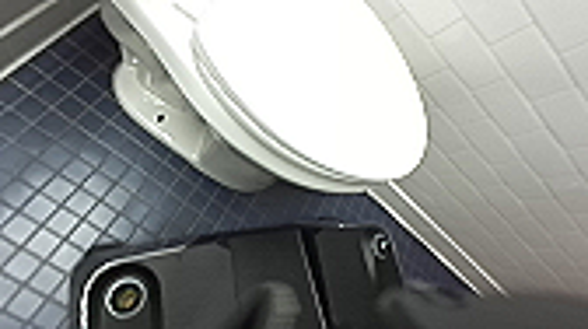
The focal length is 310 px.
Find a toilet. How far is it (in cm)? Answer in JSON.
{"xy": [267, 82], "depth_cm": 44.1}
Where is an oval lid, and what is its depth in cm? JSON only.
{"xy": [302, 54], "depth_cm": 48.7}
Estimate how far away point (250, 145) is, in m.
0.46
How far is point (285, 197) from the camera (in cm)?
97.3
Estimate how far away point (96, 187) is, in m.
0.72
